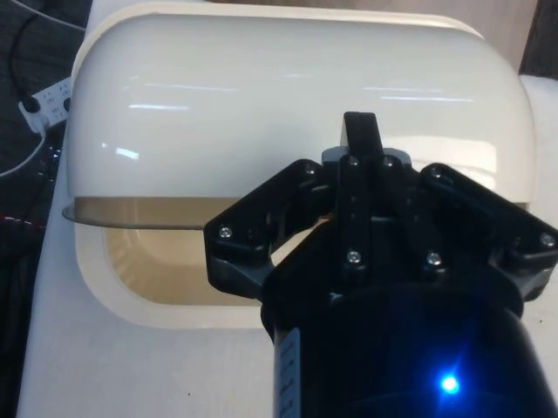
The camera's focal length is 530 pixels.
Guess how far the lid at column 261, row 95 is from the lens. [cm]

Around 30.6 centimeters.

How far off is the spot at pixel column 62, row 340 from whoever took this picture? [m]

Around 0.601 meters.

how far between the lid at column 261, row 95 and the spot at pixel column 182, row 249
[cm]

Around 31.6 centimeters.

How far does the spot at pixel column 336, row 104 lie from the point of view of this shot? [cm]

Around 30.9 centimeters.

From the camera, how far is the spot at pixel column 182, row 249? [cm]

Around 58.7 centimeters.

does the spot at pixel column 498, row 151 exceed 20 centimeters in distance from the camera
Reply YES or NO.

YES.

